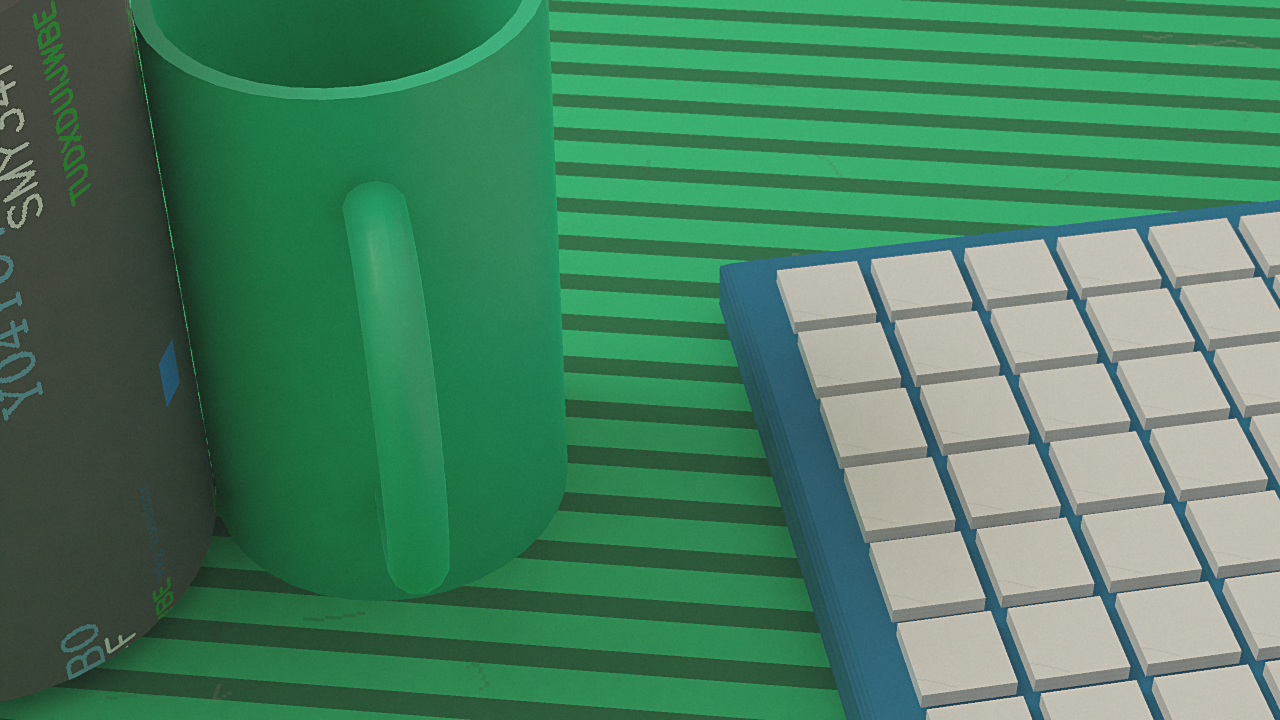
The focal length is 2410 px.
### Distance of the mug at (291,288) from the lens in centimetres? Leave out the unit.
38.3

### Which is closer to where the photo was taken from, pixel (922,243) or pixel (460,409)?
pixel (460,409)

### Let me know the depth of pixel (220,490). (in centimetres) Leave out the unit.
43.7

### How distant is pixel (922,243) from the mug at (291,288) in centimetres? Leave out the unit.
15.0

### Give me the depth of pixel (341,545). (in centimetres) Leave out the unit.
42.0

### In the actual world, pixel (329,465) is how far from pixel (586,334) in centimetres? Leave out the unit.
9.0

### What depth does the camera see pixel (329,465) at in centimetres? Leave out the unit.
40.8

